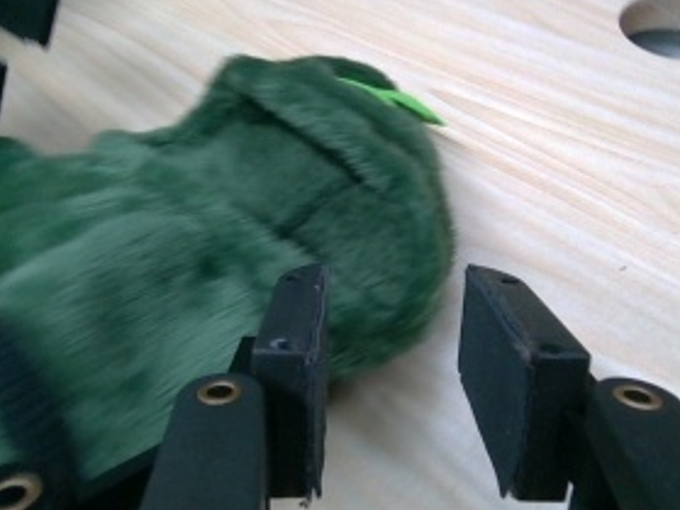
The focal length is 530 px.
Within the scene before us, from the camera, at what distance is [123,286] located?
128mm

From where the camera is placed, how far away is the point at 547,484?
0.07 meters

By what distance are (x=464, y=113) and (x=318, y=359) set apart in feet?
0.54

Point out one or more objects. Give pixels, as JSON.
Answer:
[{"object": "small bright green tag", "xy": [388, 98]}]

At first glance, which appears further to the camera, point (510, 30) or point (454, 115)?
point (510, 30)

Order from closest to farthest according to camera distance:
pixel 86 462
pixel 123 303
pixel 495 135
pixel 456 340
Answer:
1. pixel 86 462
2. pixel 123 303
3. pixel 456 340
4. pixel 495 135

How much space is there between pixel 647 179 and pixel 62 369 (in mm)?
188

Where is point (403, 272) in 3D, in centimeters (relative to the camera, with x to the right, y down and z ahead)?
(1.6, 0.4, 13.3)

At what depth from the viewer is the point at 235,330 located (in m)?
0.12

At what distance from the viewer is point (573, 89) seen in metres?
0.21

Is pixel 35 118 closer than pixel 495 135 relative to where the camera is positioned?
No

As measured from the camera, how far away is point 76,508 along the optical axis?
5.8 cm

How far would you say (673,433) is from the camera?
6.0 cm

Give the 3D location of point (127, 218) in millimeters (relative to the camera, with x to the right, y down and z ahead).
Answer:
(-54, -9, 135)

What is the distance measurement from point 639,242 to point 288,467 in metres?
0.14

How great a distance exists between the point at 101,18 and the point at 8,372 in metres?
0.24

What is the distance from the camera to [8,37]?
294mm

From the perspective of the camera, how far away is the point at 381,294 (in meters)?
0.13
